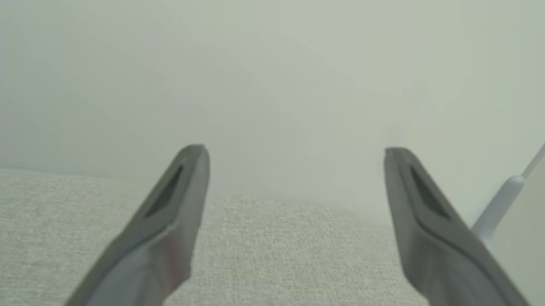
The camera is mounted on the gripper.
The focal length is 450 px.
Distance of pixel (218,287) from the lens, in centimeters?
28.2 cm
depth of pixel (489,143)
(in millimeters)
765 mm
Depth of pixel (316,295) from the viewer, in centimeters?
30.6 cm
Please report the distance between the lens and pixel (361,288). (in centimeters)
32.7 cm
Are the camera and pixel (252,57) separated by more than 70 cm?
nope
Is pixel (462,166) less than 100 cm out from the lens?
yep
